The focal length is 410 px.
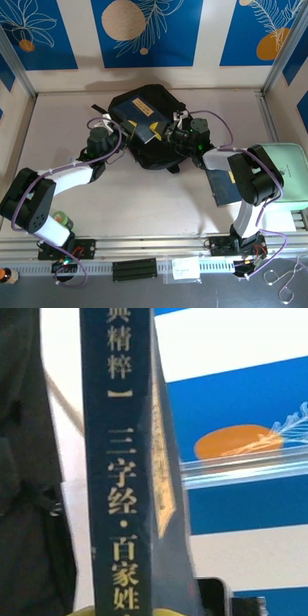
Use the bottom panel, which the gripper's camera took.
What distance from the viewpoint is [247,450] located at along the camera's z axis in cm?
80.3

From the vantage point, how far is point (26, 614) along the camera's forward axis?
31.1 cm

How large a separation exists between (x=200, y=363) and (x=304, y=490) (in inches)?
14.23

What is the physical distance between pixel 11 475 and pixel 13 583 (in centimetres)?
8.1

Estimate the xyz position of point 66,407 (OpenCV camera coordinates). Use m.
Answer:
(-0.132, -0.082, 0.619)

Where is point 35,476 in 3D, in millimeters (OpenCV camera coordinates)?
(-100, 12, 340)

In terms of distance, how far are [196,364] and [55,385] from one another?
0.204 meters

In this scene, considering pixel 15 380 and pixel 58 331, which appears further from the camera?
pixel 58 331

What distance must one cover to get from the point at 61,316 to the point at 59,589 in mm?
314

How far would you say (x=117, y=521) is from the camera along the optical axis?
6.1cm

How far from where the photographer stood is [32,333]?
34.2 cm

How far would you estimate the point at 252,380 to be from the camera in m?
0.619

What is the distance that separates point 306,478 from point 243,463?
12.0 cm

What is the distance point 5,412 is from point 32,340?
0.074 metres

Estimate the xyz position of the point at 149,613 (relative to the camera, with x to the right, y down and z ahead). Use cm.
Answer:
(-0.1, 2.4, 6.4)

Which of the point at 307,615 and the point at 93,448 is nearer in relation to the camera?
the point at 93,448

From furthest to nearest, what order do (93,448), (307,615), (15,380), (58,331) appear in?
1. (307,615)
2. (58,331)
3. (15,380)
4. (93,448)

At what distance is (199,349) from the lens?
55.7 centimetres

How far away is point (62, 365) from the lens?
56.0 cm

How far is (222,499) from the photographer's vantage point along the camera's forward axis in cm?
82.3

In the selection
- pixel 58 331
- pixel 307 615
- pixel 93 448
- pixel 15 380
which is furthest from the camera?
pixel 307 615

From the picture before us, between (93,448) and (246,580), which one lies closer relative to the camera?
(93,448)

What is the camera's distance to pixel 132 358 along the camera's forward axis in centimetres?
5.8
